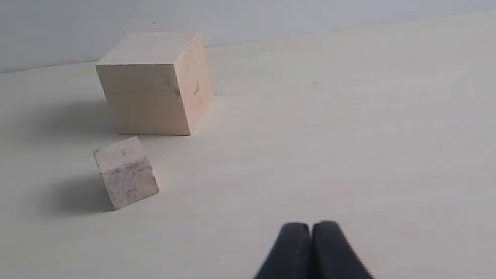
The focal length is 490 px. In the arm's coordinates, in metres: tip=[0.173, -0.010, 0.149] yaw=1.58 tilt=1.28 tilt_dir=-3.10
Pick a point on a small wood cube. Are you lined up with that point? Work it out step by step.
Small wood cube: pixel (155, 75)
Going straight down, the gripper lands: below the image
Gap right in the image ≈ -0.144 m
Gap up in the image ≈ 0.308 m
Image right, in the arm's axes = (cos(yaw), sin(yaw)) = (cos(1.58), sin(1.58)) = (-0.009, 1.000)
Image up, in the arm's axes = (-sin(yaw), cos(yaw)) = (-1.000, -0.009)
Move = gap right * image right + gap up * image up = -0.144 * (-0.009, 1.000) + 0.308 * (-1.000, -0.009) = (-0.307, -0.147) m
Goal = tip + move = (0.173, -0.010) + (-0.307, -0.147) = (-0.134, -0.157) m
Length of the move = sqrt((-0.307)^2 + (-0.147)^2) = 0.340 m
Lined up (within 0.02 m)? 0.340 >= 0.02, so no
